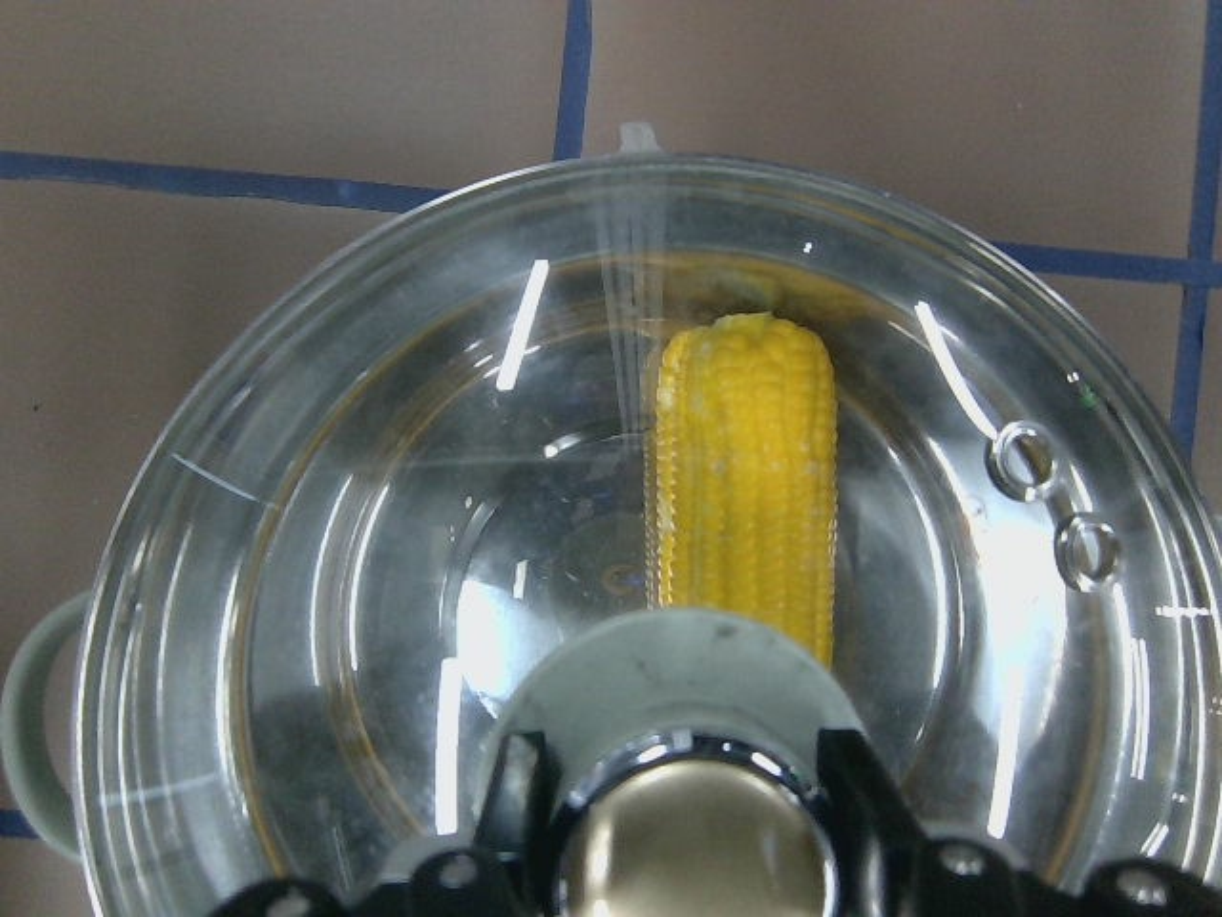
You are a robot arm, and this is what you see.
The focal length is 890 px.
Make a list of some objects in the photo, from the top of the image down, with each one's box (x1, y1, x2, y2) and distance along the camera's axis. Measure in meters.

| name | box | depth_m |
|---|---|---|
| metal cooking pot | [73, 155, 1222, 915] | 0.244 |
| yellow corn cob | [647, 313, 836, 665] | 0.230 |

